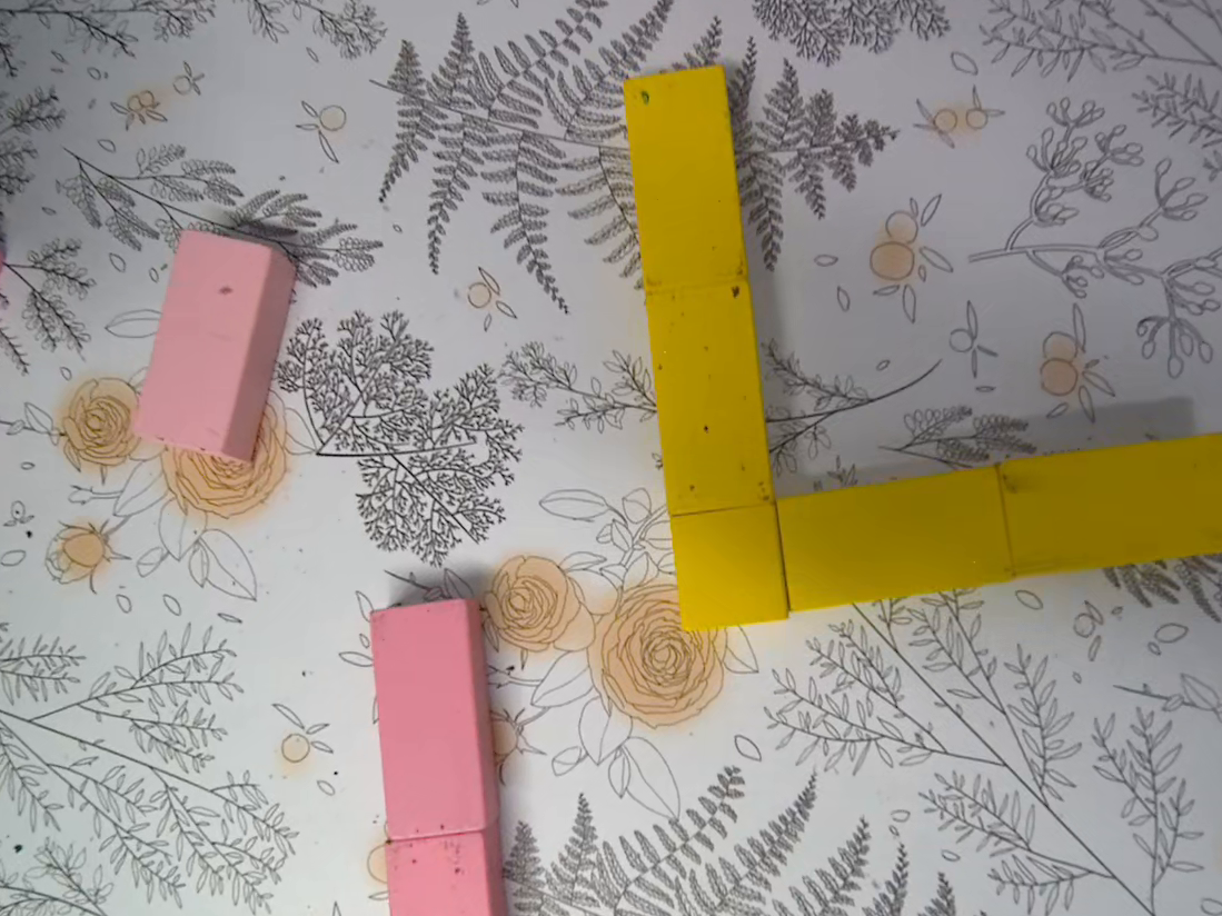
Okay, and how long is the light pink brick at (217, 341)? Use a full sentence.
Measured end to end, the light pink brick at (217, 341) is approximately 62 mm.

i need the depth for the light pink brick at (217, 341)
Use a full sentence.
The distance between the camera and the light pink brick at (217, 341) comes out to 225 mm.

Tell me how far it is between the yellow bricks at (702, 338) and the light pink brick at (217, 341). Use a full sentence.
The real-world distance between the yellow bricks at (702, 338) and the light pink brick at (217, 341) is approximately 145 mm.

